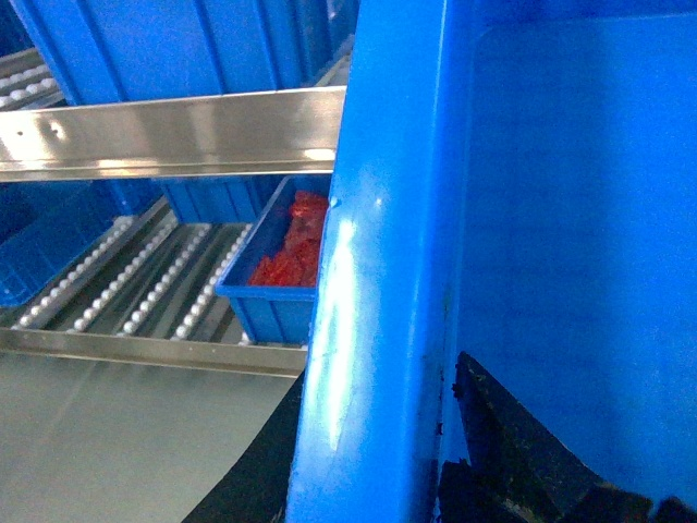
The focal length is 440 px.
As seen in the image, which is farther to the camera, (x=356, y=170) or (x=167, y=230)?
(x=167, y=230)

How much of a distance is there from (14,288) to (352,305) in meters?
1.37

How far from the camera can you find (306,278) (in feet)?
3.17

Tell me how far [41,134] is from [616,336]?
633 mm

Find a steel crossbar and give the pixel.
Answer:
[163, 131]

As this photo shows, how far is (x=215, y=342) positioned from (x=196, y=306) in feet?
0.36

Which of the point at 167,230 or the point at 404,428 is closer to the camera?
the point at 404,428

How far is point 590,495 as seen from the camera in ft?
0.18

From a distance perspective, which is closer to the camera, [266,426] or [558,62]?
[266,426]

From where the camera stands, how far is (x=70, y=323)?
108.5 cm

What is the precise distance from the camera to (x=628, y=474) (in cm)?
17.3

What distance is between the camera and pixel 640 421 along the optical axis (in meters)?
0.19

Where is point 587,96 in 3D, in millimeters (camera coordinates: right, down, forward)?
(126, -97, 244)

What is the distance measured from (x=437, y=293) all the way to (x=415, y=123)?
27mm

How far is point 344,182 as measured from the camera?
70 millimetres

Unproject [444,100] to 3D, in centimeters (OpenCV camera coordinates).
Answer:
(1.4, -2.8, 7.2)

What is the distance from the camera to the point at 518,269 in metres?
0.22

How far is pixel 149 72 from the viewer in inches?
20.08
